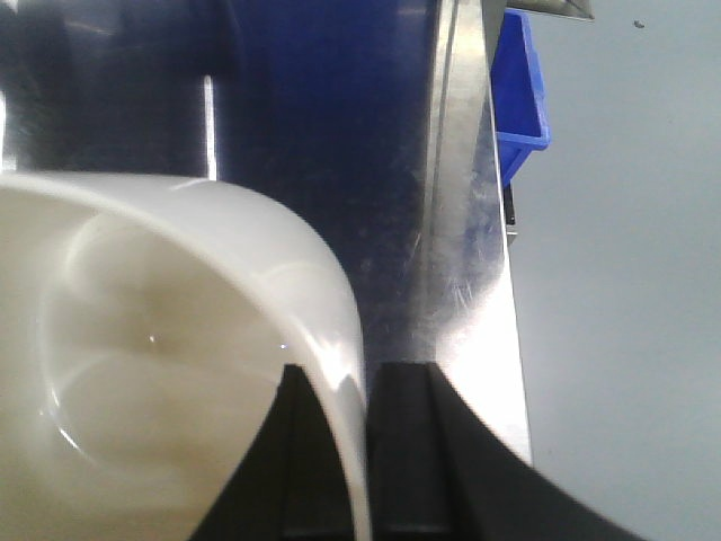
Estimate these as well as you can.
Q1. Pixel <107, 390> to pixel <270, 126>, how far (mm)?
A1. 267 mm

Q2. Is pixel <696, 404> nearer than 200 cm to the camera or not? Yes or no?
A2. yes

